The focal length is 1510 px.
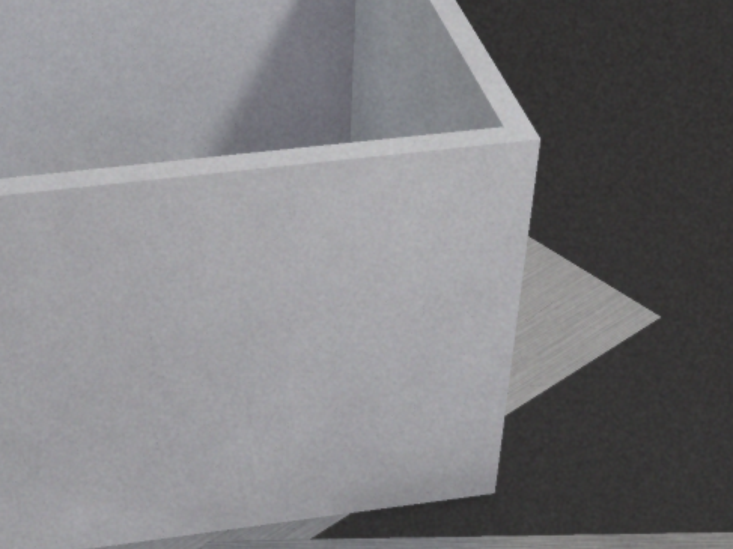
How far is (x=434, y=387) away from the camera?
74.2 cm

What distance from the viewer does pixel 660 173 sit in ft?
3.44

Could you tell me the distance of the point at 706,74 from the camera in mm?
1159

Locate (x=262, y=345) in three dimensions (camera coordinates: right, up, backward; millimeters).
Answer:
(-48, -33, -700)

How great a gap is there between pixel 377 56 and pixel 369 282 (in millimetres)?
240

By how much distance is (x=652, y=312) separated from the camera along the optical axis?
3.037 feet

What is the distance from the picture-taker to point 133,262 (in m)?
0.65

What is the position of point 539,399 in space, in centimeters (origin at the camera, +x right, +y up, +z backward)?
(9.7, -7.1, -86.2)

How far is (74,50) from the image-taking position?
90.3 cm

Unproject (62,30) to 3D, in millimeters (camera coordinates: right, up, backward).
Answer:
(-182, 147, -894)

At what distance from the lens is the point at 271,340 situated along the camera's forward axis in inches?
27.52

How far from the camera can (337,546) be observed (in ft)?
2.46

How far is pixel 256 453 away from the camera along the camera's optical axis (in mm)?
741
